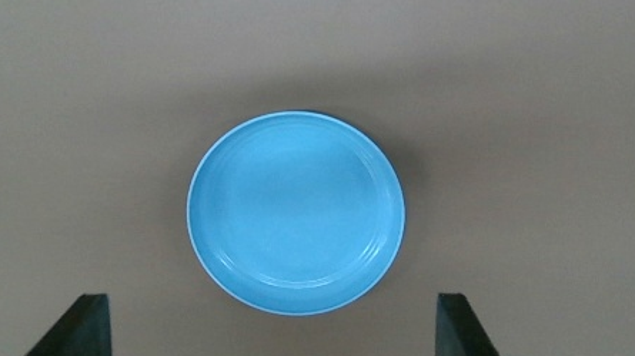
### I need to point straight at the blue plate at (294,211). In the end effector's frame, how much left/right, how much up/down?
0.4 cm left, then 7.5 cm down.

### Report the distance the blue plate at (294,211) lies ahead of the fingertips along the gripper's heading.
34.7 cm.

